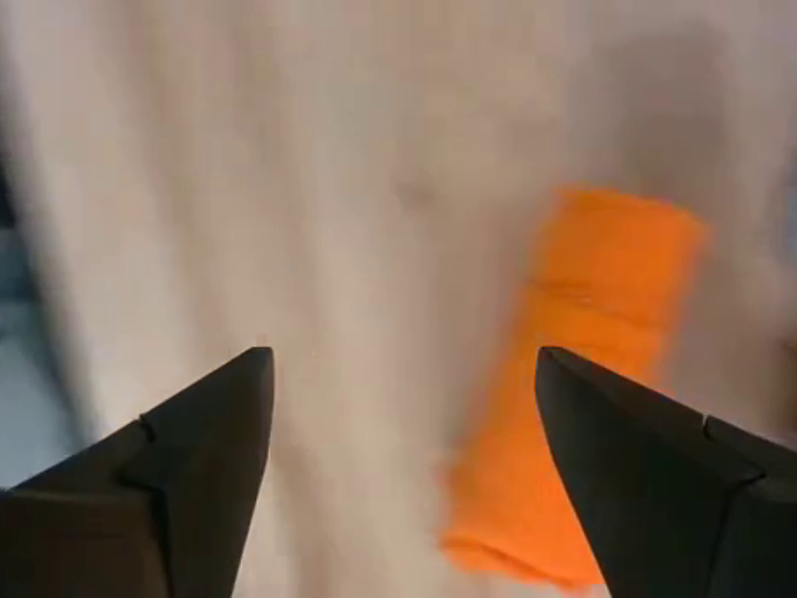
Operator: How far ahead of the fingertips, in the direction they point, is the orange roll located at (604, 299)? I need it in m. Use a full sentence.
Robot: To be level with the orange roll located at (604, 299), the gripper must still advance 0.061 metres.
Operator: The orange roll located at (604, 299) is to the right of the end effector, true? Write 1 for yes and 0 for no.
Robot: 1
